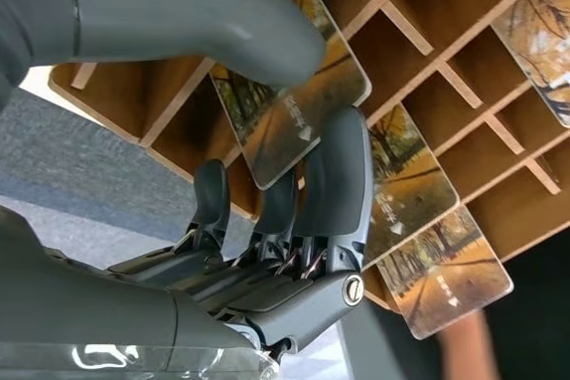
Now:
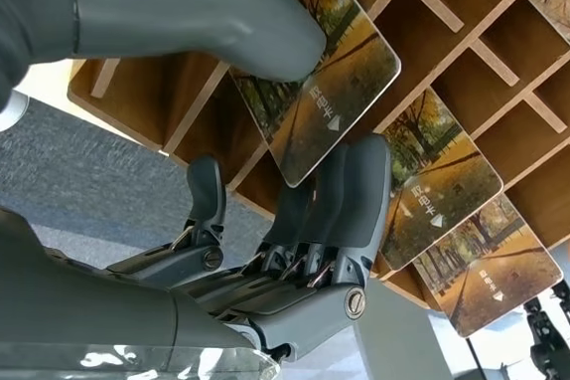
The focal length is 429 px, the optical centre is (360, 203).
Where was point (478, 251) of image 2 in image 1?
[437, 257]
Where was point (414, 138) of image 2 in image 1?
[381, 149]
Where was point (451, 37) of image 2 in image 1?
[420, 59]
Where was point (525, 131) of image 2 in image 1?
[485, 151]
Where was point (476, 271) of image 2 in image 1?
[434, 276]
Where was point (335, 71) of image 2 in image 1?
[309, 84]
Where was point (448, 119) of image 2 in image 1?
[414, 134]
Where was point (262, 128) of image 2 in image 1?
[237, 131]
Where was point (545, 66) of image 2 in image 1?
[506, 92]
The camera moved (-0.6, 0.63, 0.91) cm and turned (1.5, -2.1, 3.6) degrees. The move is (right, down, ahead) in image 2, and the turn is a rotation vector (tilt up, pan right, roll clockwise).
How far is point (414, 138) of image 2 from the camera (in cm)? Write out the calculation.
Same point in image 1: (381, 149)
Lens distortion: small
With the camera's turn undone = (381, 149) rotated by (-1.5, 2.1, -3.6) degrees = (394, 159)
Shift in y = 159 - 138 = 21 px
Pixels from centre = 159 - 203 = -44 px
Depth = (focal length * move down - pixels from centre * move ahead) / shift = (429 * 0.63 - (-44) * 0.91) / 21 = (270.27 - (-40.04)) / 21 = 310.31 / 21 = 14.8 cm
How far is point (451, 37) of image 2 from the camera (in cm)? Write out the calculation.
Same point in image 1: (420, 59)
Lens distortion: small
With the camera's turn undone = (420, 59) rotated by (-1.5, 2.1, -3.6) degrees = (427, 67)
Shift in y = 67 - 37 = 30 px
Pixels from centre = 67 - 203 = -136 px
Depth = (focal length * move down - pixels from centre * move ahead) / shift = (429 * 0.63 - (-136) * 0.91) / 30 = (270.27 - (-123.76)) / 30 = 394.03 / 30 = 13.1 cm
